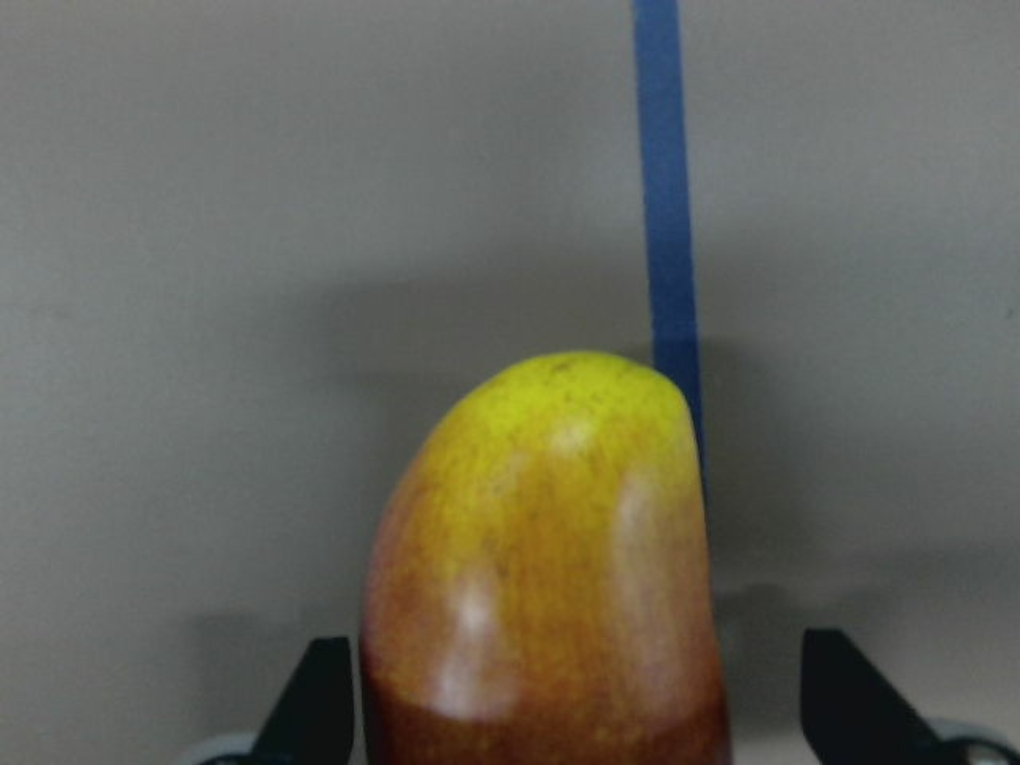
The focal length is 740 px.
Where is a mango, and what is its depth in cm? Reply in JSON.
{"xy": [542, 542], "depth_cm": 10.6}
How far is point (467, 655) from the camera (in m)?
0.108
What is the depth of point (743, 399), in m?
0.163
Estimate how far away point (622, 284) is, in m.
0.159
